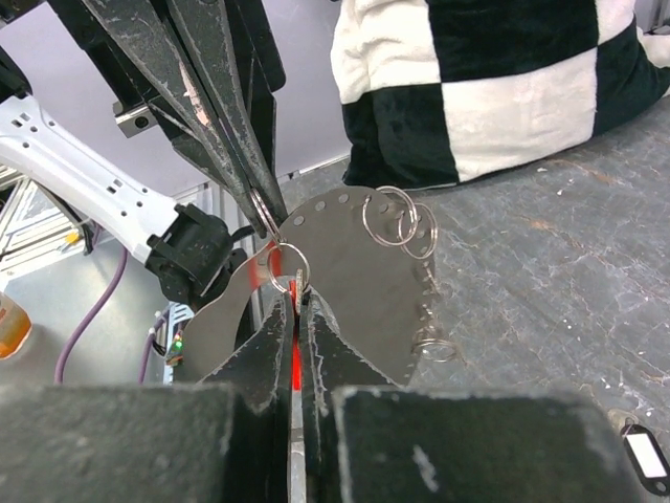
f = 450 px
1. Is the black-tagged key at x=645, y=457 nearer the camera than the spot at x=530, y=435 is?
Nope.
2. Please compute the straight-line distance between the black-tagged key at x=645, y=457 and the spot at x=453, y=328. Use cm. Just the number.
17.6
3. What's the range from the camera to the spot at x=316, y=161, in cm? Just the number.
81.2
